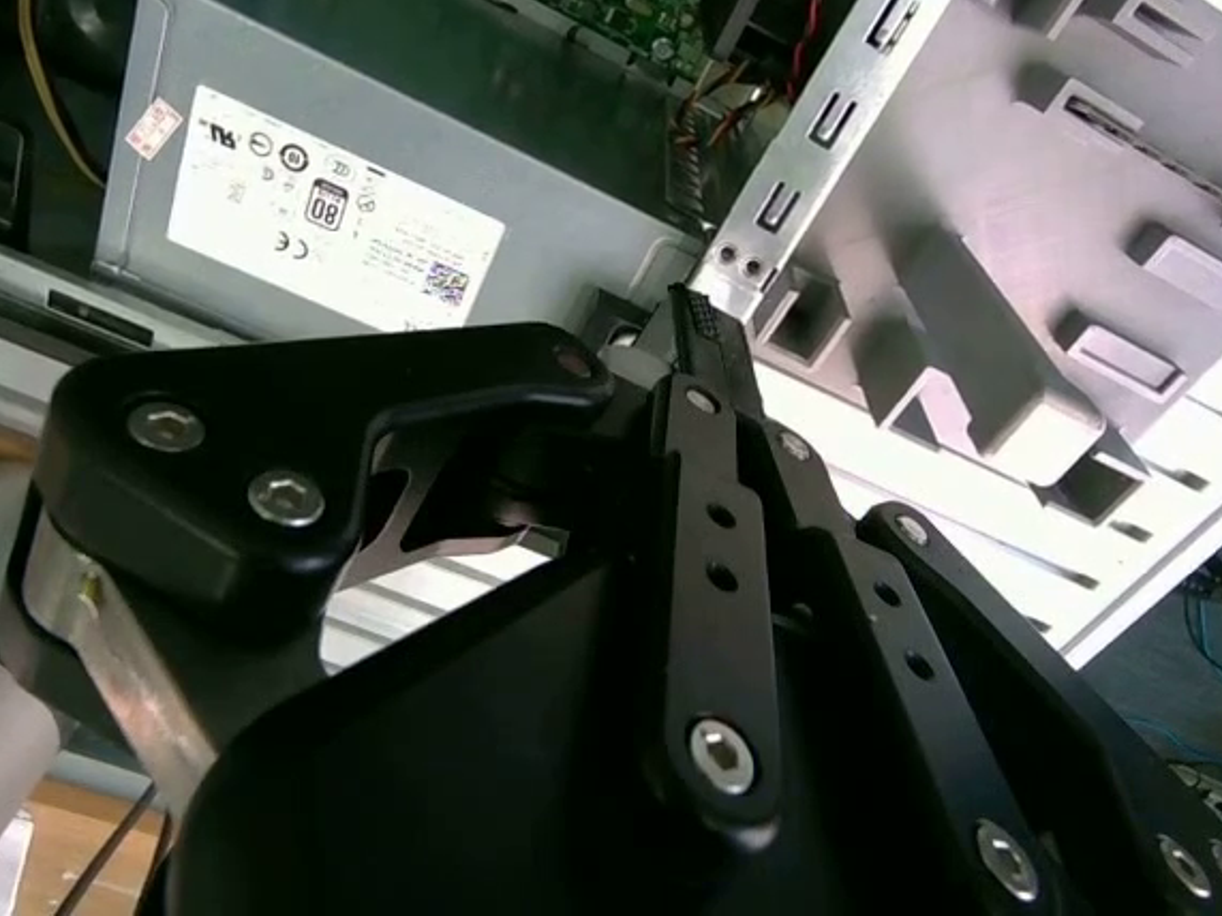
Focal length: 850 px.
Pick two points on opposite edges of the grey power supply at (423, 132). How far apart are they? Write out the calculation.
Real span: about 16.1 cm
Endpoints: (117, 147), (666, 121)
Span in pixels = sqrt((666 - 117)^2 + (147 - 121)^2) = 550 px
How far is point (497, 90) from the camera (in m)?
0.23
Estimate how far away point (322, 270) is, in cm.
21.8
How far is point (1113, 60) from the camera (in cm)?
32.3
